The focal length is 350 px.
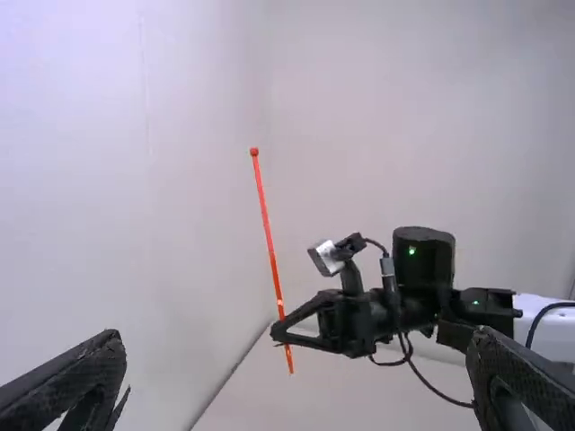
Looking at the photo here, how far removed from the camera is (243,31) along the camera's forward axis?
75.9 cm

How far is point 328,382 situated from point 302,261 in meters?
0.334

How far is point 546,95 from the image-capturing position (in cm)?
73.8

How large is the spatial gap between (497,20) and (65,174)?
0.850 m

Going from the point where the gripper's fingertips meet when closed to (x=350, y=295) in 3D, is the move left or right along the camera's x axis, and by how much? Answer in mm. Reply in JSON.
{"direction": "right", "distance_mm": 62}

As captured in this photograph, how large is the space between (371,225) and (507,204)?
325mm

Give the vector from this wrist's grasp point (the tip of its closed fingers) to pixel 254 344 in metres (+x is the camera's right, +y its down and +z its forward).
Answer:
(-0.118, 0.330, 0.921)

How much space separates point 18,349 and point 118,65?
0.371m

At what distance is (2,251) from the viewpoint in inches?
14.35

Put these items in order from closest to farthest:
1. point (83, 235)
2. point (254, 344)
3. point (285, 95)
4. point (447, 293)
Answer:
point (447, 293)
point (83, 235)
point (285, 95)
point (254, 344)

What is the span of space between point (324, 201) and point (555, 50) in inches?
23.57

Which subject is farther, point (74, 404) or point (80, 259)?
point (80, 259)

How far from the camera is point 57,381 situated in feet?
0.225

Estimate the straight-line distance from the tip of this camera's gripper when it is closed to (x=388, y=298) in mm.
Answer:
323

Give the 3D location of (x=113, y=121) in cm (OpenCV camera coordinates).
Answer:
(-24.7, -13.3, 47.4)

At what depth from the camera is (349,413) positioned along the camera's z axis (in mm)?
793

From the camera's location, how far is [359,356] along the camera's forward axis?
1.230 feet

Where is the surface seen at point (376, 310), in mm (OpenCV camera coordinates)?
(91, 102, 389)

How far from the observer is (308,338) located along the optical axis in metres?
0.392

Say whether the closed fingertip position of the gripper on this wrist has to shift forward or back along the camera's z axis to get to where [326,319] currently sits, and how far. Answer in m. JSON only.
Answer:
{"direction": "forward", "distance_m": 0.297}

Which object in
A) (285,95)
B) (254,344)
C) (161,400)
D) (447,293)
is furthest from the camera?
(254,344)

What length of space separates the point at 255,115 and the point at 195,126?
248 mm

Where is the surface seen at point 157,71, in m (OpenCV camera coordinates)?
(-0.213, -0.228, 0.539)

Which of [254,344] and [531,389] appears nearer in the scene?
[531,389]

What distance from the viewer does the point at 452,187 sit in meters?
0.852

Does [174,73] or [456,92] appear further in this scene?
[456,92]

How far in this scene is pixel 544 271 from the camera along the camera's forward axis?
0.834 meters
